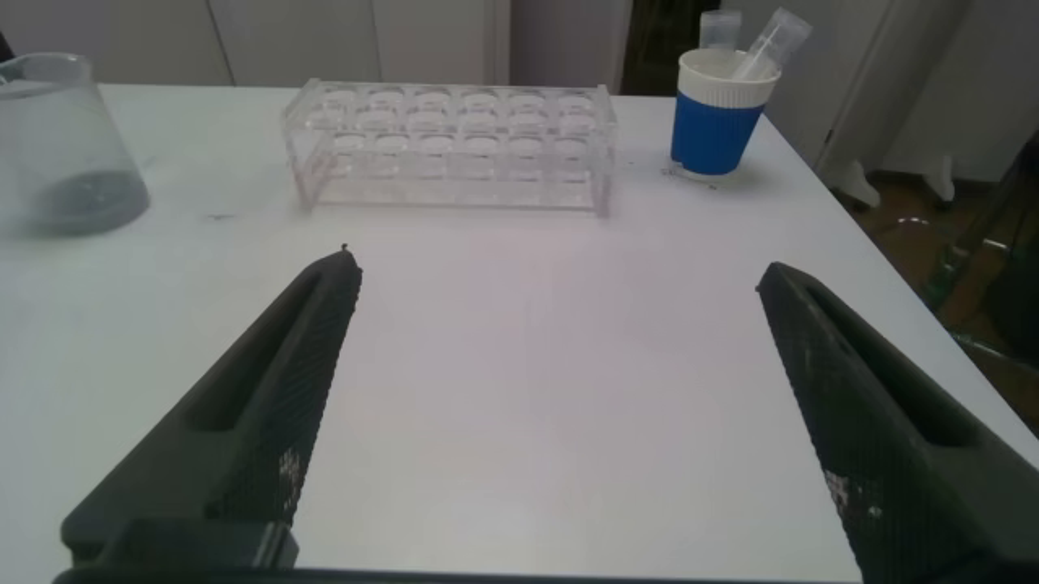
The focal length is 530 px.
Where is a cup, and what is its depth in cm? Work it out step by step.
Position in the image: (719, 106)
Endpoints: (678, 97), (753, 132)
Size in pixels = √((753 - 678)² + (132 - 97)²) = 83 px
True size ≈ 6.7 cm
Distance = focal length × true size / size in pixels = 530 × 6.7 / 83 = 42.8 cm
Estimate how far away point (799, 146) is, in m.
1.56
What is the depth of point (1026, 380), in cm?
118.0
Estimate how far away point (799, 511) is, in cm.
24.0
